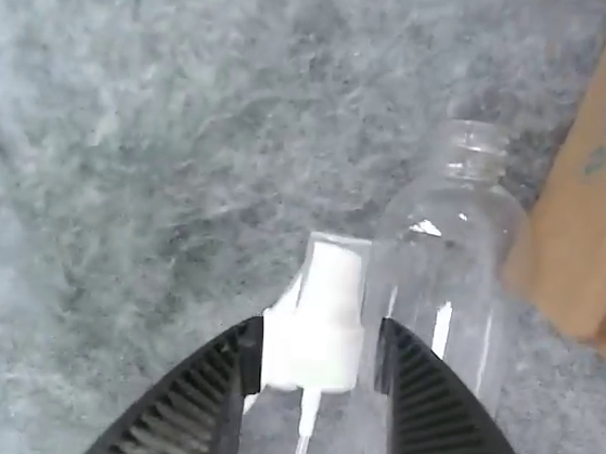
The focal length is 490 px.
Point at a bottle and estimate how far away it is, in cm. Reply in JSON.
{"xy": [442, 276], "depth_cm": 15.7}
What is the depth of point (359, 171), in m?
0.151
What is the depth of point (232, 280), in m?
0.163
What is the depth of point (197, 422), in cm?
9.5
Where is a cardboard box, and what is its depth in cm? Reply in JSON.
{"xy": [602, 282], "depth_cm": 11.4}
